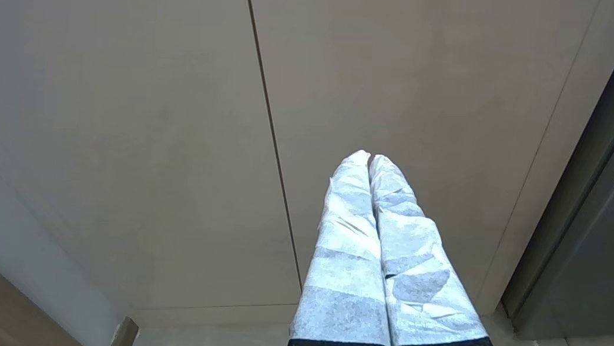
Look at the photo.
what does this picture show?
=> a robot gripper wrapped in whitish tape in front of large, plain beige panels that look like cabinet doors.
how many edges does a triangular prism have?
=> a triangular prism has nine edges.
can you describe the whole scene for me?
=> tall, smooth beige panels fill most of the view, with a dark seam running between two of them. two fingers wrapped in pale, wrinkled tape reach up from the bottom. there's a darker grey surface on the right and a bit of pale floor along the bottom.
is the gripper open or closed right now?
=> it looks closed, with the two fingers side by side.
Along the viewing direction, how far away is the spot at pixel [74, 56]? I need it in cm. A rough figure will do.
=> 57 cm
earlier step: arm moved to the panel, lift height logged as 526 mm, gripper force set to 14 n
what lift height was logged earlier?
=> 526 mm
